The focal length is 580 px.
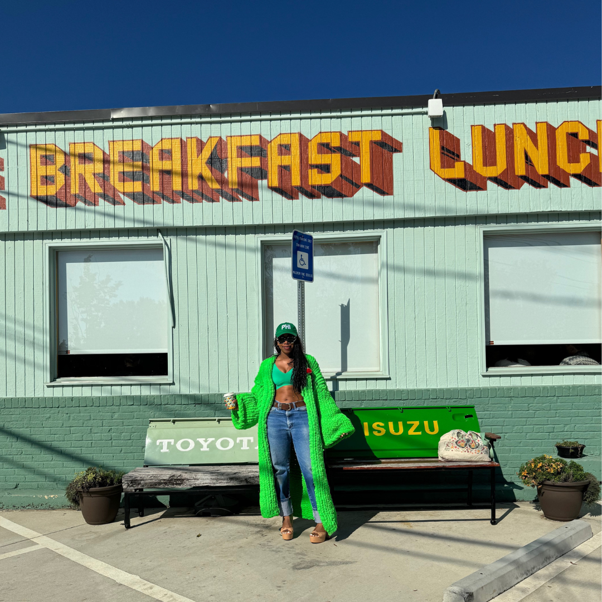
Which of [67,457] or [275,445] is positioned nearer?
[275,445]

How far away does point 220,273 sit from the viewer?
7.18m

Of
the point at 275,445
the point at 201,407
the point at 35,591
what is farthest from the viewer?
the point at 201,407

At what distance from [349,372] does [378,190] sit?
2248 mm

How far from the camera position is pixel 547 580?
4.47m

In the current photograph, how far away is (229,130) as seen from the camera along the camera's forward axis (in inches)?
285

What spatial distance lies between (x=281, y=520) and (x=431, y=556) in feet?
5.61

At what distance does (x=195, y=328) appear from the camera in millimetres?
7180

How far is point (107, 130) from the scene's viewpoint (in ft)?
24.0

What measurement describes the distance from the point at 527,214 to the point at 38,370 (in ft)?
20.7

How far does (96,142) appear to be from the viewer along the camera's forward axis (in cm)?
730

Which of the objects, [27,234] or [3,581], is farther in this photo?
[27,234]

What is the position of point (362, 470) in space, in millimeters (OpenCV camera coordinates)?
(620, 1704, 5863)

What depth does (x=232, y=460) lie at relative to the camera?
6.41 meters

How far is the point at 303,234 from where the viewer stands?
6090 mm

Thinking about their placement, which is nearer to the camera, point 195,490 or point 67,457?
point 195,490

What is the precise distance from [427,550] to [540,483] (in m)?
1.62

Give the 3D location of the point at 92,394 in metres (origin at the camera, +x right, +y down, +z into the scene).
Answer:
(-2.57, 1.15, 7.18)

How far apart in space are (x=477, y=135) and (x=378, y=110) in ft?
4.07

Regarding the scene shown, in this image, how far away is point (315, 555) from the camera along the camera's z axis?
16.6 feet

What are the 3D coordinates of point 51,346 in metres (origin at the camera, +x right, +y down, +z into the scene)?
(-3.12, 0.58, 7.29)

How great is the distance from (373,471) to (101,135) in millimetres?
5186

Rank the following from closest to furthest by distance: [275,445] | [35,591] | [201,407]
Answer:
[35,591] → [275,445] → [201,407]
